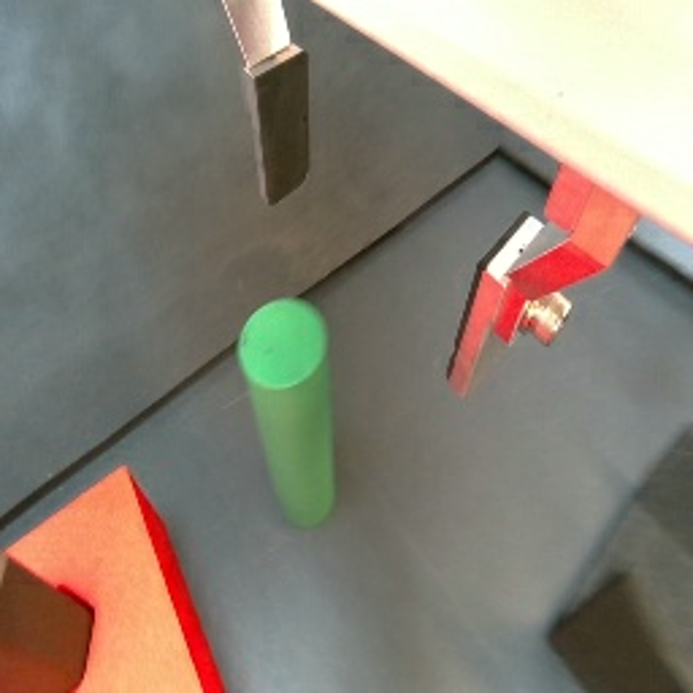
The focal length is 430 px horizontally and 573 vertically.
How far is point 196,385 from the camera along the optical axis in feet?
0.895

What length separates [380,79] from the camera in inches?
12.64

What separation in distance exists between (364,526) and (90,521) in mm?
130

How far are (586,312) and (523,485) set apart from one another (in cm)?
11.9

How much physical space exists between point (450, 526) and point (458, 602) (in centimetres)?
2.9

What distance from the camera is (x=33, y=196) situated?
0.226 m

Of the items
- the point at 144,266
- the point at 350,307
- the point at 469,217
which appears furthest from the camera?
the point at 469,217

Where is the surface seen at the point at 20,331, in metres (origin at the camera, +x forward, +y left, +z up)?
(0.226, 0.171, 0.007)

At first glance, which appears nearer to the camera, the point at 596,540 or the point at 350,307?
the point at 596,540

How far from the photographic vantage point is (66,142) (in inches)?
9.14

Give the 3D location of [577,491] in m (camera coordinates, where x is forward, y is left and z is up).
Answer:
(0.233, -0.133, -0.059)

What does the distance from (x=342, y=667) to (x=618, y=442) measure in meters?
0.184

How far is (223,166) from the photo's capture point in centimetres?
27.1

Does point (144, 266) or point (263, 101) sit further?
point (144, 266)

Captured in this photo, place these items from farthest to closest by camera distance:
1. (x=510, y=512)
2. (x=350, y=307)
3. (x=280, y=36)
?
1. (x=350, y=307)
2. (x=510, y=512)
3. (x=280, y=36)

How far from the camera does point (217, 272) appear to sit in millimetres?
272

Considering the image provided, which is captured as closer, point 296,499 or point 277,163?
point 277,163

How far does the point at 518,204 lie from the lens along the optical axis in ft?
1.158

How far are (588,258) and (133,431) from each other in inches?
9.88

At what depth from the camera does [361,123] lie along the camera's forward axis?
31.5 centimetres

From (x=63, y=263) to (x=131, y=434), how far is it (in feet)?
0.271

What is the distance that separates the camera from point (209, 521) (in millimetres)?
230

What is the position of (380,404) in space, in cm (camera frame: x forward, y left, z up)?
(26.3, -2.6, -2.6)
